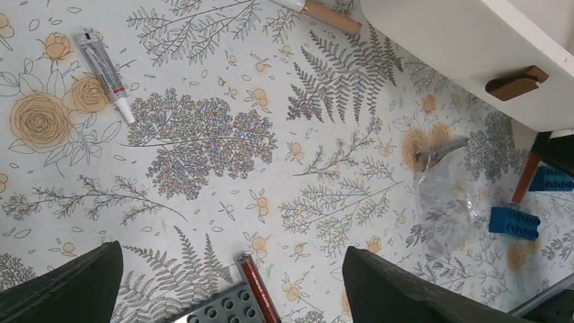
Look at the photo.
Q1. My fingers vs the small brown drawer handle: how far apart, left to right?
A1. For the small brown drawer handle: 21.9 cm to the right.

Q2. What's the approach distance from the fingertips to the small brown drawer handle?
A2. Approx. 19.6 cm.

